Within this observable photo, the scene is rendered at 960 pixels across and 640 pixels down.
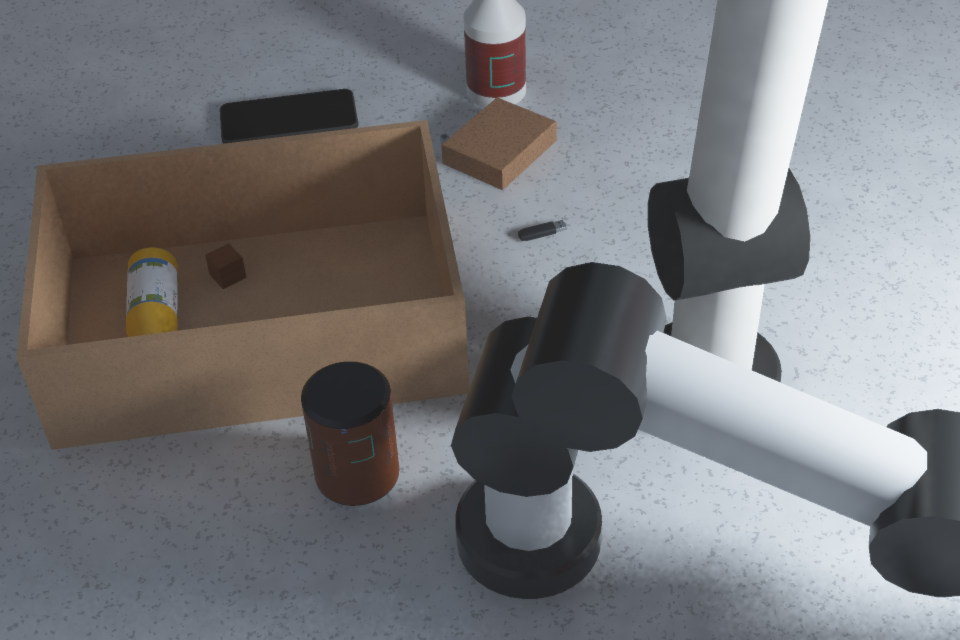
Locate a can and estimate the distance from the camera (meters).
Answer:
(351, 432), 1.153 meters

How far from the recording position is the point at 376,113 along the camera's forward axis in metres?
1.619

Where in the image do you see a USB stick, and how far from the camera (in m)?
(541,230), 1.457 m

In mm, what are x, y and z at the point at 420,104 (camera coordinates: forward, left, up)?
(1629, 68, 246)

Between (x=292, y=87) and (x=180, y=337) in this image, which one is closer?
(x=180, y=337)

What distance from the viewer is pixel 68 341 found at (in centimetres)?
137.3

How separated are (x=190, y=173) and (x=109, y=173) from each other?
0.253 feet

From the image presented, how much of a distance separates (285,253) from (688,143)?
458mm

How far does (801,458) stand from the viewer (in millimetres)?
991

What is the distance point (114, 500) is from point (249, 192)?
13.94 inches

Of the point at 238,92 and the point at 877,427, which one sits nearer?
the point at 877,427

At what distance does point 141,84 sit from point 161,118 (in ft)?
0.247

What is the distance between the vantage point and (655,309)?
1.017m

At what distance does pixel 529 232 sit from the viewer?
145.5 cm

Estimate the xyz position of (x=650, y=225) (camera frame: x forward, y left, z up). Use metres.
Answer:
(1.201, -0.144, 0.080)

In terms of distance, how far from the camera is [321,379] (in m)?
1.182

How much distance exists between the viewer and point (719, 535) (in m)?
1.192

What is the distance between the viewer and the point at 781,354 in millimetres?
1336

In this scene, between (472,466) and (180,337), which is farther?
(180,337)
